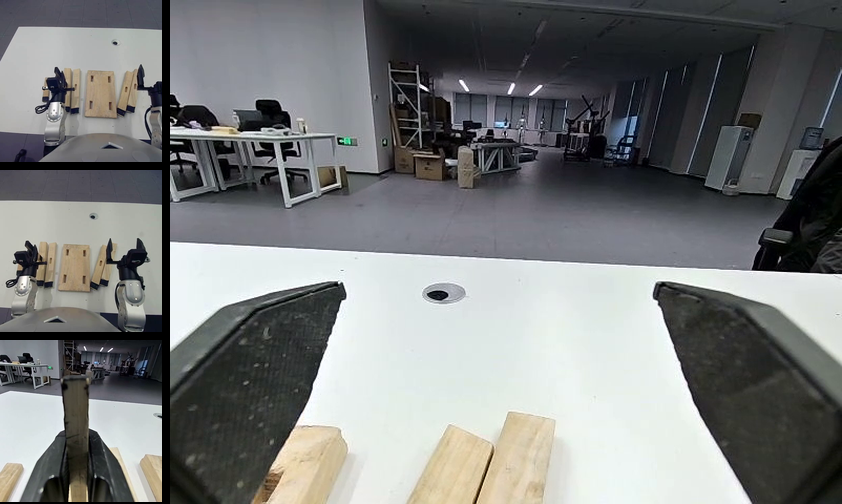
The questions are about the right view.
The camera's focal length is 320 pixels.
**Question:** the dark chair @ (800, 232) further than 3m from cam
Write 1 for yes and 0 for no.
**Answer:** 0

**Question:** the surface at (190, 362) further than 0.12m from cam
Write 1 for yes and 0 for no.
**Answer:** 0

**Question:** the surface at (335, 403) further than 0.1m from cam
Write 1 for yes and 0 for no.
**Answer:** 1

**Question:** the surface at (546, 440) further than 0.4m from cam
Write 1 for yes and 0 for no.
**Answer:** 0

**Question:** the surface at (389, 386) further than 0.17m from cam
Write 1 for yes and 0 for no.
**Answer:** 1

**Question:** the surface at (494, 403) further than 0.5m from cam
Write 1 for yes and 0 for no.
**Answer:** 0

